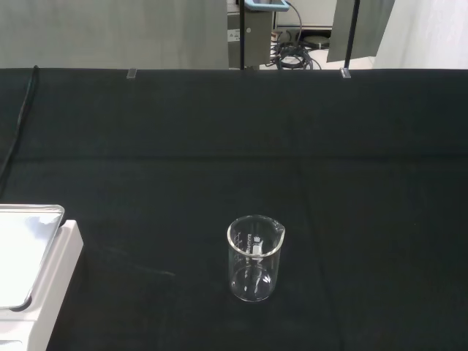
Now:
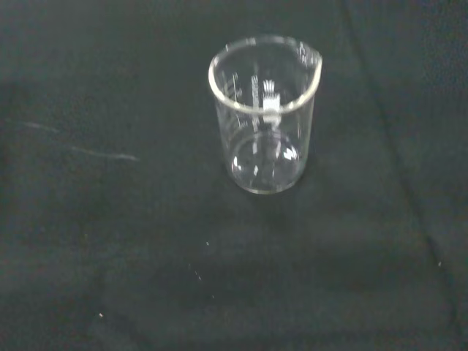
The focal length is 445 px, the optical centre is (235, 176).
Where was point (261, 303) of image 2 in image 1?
out of view
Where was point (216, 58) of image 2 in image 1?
[232, 223]
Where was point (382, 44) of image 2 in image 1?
[324, 217]
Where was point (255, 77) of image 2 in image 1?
[250, 234]
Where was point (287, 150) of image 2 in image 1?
[265, 276]
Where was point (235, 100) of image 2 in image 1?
[238, 246]
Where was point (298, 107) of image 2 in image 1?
[272, 254]
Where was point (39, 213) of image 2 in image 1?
[116, 304]
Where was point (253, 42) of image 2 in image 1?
[250, 217]
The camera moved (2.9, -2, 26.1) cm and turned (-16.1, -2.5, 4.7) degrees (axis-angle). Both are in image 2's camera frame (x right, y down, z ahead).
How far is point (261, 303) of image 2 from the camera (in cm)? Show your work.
Same point in image 1: out of view, so can't triangulate
Depth by eye ≈ 28.8 cm
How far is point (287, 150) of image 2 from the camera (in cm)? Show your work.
Same point in image 1: (265, 276)
Lens distortion: small
Without the rotation = (265, 276) rotated by (16.1, 2.5, -4.7) degrees = (287, 146)
Shift in y = 146 − 150 = -4 px, too small to triangulate
Depth by eye ≈ 30.4 cm
